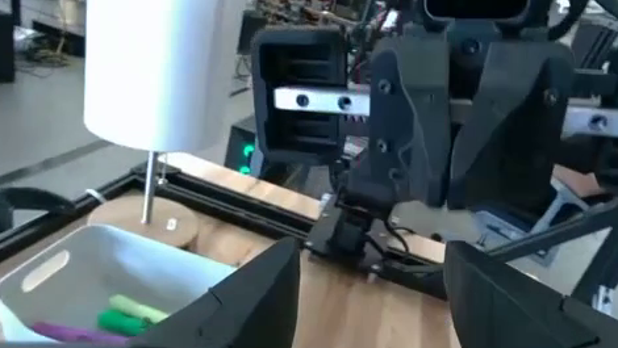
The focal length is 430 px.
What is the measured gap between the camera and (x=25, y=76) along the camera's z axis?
3574 mm

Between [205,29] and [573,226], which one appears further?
[573,226]

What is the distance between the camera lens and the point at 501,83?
14.5 cm

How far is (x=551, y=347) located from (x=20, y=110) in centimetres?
353.0

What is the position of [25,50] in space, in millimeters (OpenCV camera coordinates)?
(-2387, -1044, 3804)

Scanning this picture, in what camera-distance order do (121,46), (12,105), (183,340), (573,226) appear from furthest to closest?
(12,105)
(573,226)
(121,46)
(183,340)

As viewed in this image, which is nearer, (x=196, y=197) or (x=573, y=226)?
(x=573, y=226)

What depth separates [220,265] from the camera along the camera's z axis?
0.470m

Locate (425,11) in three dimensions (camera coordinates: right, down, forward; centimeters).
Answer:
(5.1, -7.1, 18.5)

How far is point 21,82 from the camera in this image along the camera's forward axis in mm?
3435

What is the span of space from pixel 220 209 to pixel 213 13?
1.133ft

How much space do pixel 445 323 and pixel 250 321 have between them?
603 mm

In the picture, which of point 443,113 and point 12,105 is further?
point 12,105

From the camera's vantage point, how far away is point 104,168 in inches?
99.73

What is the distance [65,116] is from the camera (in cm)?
306.9

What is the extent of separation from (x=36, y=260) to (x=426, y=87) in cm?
41.6

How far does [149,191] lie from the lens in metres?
0.569

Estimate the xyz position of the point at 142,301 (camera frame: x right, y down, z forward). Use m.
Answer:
(-0.189, 0.146, 0.497)

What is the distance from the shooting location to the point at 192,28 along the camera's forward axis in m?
0.438

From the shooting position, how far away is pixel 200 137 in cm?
50.2

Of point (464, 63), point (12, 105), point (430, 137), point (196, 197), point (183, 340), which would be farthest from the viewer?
point (12, 105)

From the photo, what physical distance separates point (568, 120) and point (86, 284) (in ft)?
1.624

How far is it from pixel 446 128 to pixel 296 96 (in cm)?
8.1
